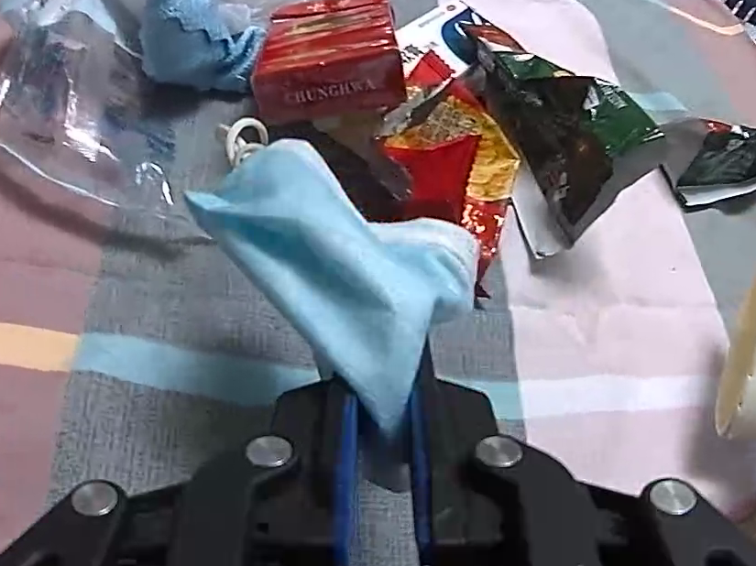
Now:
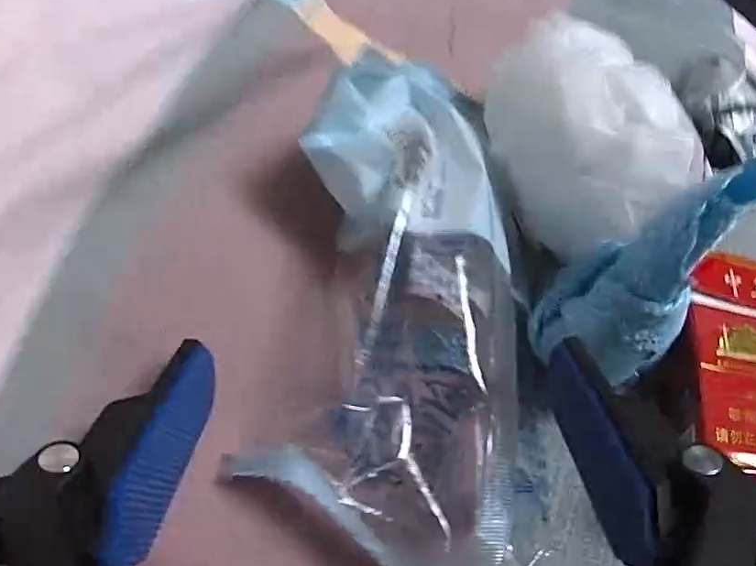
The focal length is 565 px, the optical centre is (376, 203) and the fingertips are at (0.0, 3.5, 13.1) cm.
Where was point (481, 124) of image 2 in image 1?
out of view
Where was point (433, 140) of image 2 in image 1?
out of view
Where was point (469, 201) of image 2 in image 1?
[76, 2]
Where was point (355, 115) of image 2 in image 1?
out of view
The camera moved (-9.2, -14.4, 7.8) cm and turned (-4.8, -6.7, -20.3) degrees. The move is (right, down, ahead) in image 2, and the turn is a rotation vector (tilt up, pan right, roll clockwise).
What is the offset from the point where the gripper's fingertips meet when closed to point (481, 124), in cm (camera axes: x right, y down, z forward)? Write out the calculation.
In image 1: out of view, so can't triangulate
Estimated depth ~ 15.3 cm
Right of the camera = (x - centre x) * depth / focal length = (481 - 376) * 15.3 / 565 = 2.8 cm
Down from the camera = (y - centre y) * depth / focal length = (124 - 203) * 15.3 / 565 = -2.1 cm
Offset = (right, down, depth) - fingertips = (2.8, -2.1, 15.3) - (0.0, 3.5, 13.1) = (2.8, -5.6, 2.2) cm
Between the fingers? no
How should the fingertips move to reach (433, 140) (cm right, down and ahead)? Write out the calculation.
In image 1: out of view, so can't triangulate
Estimated depth ~ 14.1 cm
Right of the camera = (x - centre x) * depth / focal length = (433 - 376) * 14.1 / 565 = 1.4 cm
Down from the camera = (y - centre y) * depth / focal length = (140 - 203) * 14.1 / 565 = -1.6 cm
Offset = (right, down, depth) - fingertips = (1.4, -1.6, 14.1) - (0.0, 3.5, 13.1) = (1.4, -5.1, 1.0) cm
Between the fingers? no
